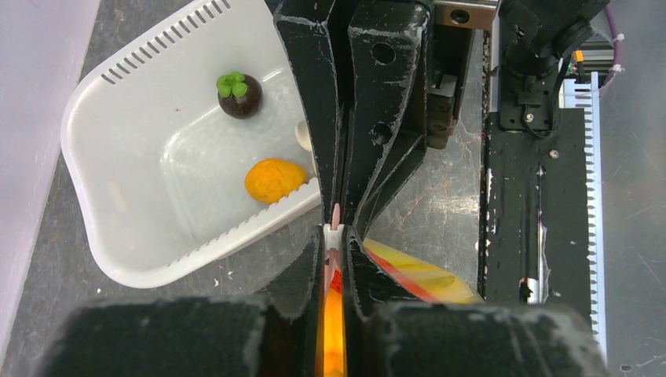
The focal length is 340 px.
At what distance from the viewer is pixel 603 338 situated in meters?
0.37

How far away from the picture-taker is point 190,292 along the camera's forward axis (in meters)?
0.49

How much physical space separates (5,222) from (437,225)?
2.236 ft

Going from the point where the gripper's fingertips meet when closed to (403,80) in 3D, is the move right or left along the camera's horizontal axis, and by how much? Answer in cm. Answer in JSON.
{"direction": "right", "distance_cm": 2.3}

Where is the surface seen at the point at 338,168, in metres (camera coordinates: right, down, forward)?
(0.000, -0.009, 0.145)

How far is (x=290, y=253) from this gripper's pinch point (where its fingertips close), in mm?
333

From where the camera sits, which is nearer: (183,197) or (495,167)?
(495,167)

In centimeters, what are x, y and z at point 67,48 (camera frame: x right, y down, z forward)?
(-50.6, -26.4, 62.8)

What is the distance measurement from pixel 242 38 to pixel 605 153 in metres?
0.48

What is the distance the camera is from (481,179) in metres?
0.44

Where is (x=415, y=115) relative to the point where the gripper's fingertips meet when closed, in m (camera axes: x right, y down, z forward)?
(0.036, -0.051, 0.000)

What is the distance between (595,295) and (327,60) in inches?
16.87

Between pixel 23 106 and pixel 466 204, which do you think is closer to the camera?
pixel 466 204

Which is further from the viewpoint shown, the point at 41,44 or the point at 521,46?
the point at 41,44

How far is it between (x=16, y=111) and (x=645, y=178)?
91.4cm

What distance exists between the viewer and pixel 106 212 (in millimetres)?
400

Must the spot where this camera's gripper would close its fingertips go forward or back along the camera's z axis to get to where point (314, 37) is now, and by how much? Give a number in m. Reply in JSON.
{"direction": "back", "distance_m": 0.039}

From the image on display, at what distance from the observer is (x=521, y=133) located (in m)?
0.43

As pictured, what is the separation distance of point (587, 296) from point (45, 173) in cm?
83.9

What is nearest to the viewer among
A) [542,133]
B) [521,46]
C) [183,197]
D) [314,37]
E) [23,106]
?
[314,37]

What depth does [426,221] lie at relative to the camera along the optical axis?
43.9 centimetres

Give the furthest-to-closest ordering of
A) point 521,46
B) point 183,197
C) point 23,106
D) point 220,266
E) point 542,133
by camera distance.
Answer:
1. point 23,106
2. point 183,197
3. point 220,266
4. point 542,133
5. point 521,46

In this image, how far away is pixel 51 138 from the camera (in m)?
0.61

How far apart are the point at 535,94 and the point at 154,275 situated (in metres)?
0.49

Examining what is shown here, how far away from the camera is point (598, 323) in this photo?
374 millimetres

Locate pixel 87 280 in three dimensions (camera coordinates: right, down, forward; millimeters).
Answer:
(-397, 143, 531)

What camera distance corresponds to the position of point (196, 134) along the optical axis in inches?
21.07
